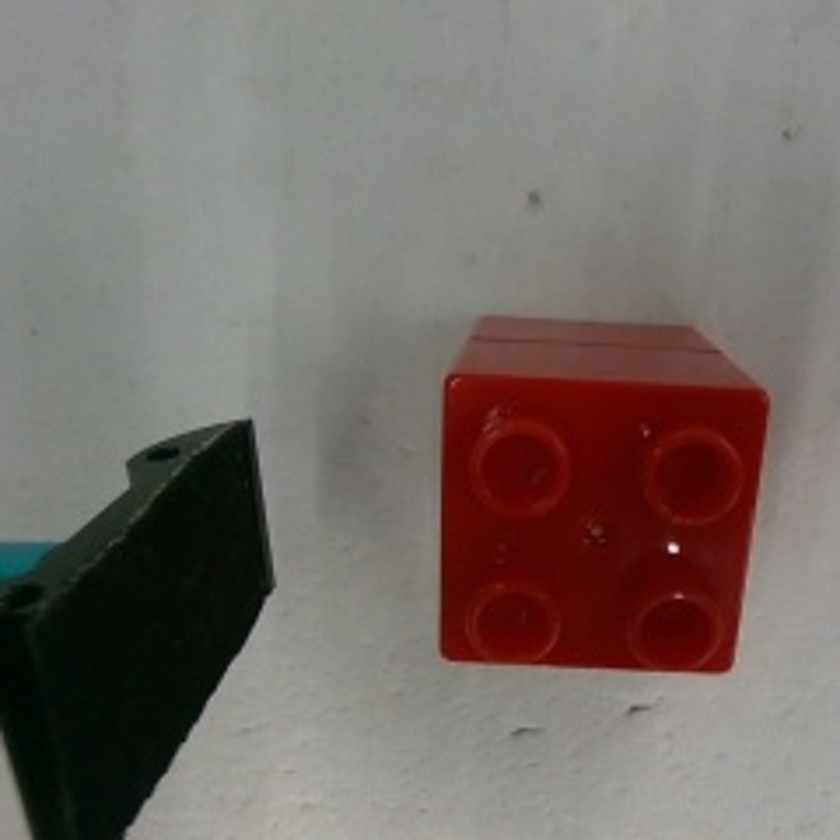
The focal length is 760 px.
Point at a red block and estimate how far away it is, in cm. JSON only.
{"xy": [600, 509], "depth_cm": 7.4}
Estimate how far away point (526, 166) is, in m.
0.10
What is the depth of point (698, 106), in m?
0.10
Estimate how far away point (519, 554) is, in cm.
7.5
